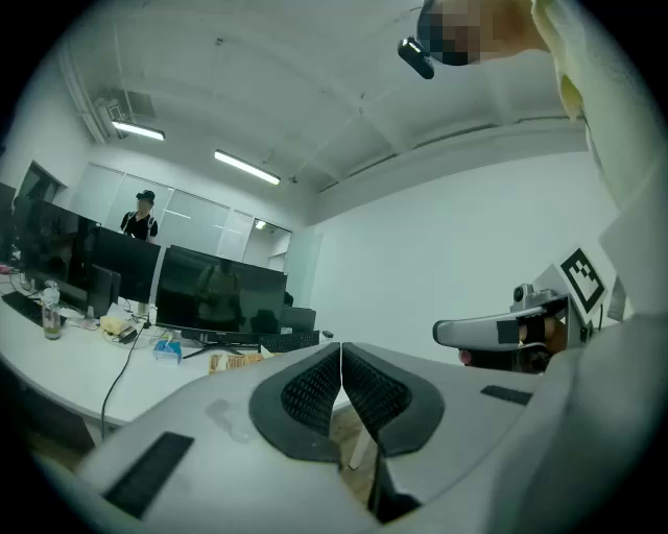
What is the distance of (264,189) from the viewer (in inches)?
119.76

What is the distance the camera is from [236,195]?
2680 millimetres

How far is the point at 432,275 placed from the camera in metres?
1.336

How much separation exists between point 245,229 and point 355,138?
2.649 m

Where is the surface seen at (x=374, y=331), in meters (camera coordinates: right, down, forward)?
(0.405, 0.705, 1.600)

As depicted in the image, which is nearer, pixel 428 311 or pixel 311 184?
pixel 428 311

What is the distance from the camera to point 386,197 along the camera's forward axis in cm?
205.9

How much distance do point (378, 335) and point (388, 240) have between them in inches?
43.01

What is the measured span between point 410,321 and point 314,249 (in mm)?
2136

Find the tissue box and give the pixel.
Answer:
(167, 353)

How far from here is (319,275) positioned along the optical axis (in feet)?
8.682

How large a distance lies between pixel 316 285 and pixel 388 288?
132.8cm

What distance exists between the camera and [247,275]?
739 millimetres

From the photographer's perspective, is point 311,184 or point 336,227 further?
point 311,184

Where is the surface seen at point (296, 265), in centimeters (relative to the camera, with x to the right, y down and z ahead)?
(-80.0, -1.0, 311.6)

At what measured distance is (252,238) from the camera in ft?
10.270

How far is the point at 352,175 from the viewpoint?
291.8cm

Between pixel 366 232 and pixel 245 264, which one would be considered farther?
pixel 366 232
